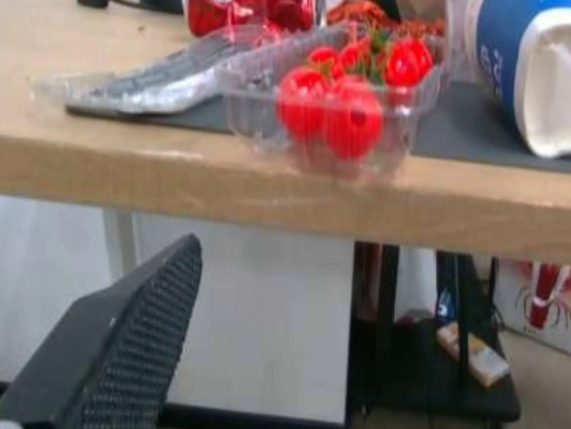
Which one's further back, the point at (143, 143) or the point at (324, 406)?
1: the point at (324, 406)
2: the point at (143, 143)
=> 1
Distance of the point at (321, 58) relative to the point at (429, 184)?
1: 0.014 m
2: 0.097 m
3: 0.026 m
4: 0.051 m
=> 2
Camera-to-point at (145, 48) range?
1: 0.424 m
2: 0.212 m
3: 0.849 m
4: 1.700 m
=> 1
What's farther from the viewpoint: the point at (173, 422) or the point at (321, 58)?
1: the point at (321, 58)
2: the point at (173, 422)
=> 2
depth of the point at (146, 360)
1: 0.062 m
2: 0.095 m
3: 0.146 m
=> 2
